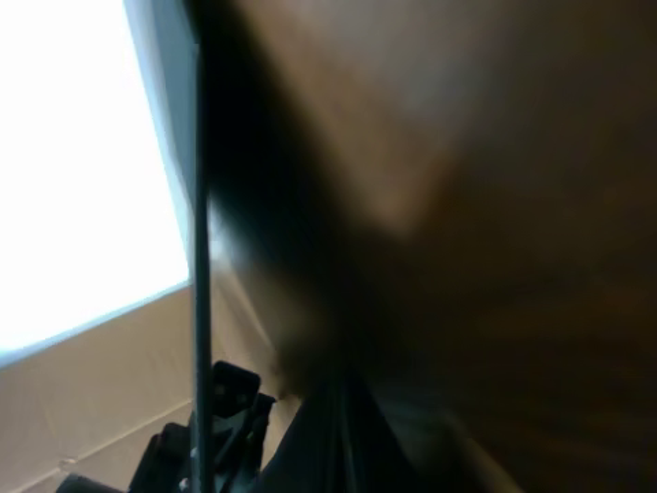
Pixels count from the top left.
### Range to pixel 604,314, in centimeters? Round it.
4 centimeters.

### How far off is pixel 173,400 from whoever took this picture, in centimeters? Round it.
84 centimeters.

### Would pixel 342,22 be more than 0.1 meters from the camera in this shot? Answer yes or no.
No.

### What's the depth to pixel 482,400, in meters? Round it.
0.07 meters.

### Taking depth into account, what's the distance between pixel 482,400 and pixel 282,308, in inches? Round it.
5 inches.

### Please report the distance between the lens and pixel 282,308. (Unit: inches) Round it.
7 inches.

